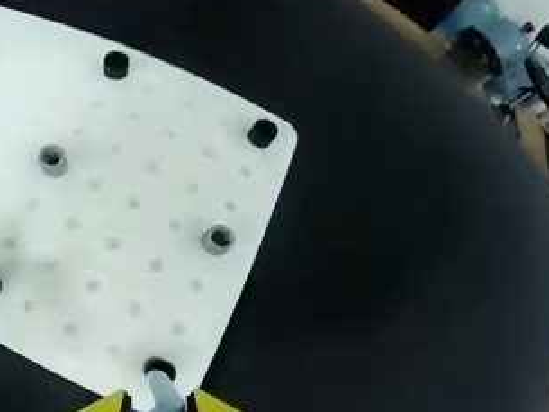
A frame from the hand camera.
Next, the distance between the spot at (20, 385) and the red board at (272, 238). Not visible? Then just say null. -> null
